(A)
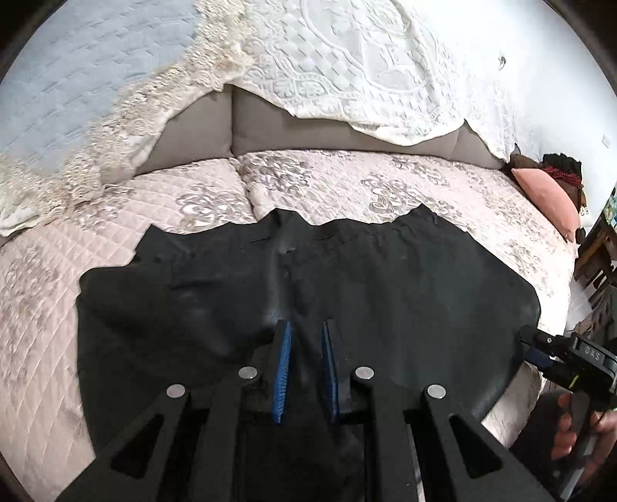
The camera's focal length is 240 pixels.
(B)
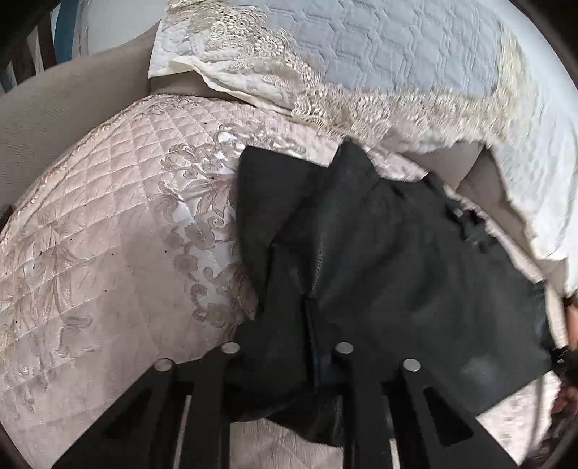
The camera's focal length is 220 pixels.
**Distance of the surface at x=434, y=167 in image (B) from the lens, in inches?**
12.9

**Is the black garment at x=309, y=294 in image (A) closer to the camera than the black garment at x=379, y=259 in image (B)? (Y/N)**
N

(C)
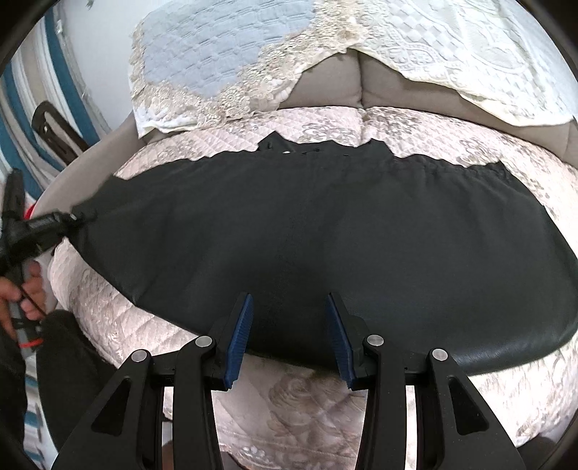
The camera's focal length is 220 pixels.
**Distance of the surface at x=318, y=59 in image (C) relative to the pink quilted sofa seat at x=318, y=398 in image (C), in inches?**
20.0

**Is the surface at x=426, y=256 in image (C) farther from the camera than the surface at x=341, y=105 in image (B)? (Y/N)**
N

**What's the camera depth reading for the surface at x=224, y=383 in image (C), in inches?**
2.4

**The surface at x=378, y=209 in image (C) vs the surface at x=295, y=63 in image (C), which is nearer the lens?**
surface at x=378, y=209 in image (C)

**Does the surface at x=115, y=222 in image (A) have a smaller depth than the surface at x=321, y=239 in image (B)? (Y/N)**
N

